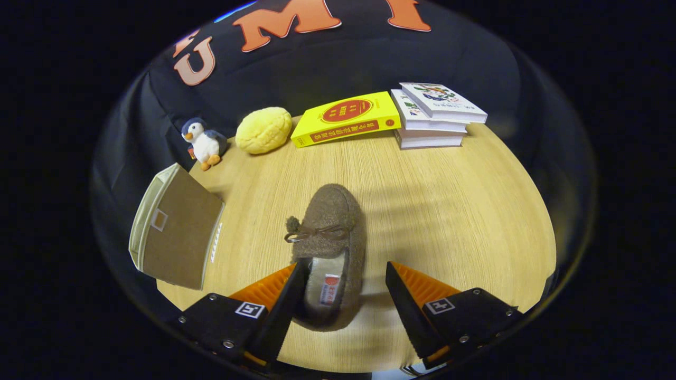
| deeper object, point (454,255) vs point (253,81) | Point (253,81) |
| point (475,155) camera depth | 30 cm |
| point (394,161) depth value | 33 cm |
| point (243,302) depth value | 7 cm |
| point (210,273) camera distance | 25 cm |
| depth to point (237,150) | 50 cm |
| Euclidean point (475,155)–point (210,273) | 65 cm |
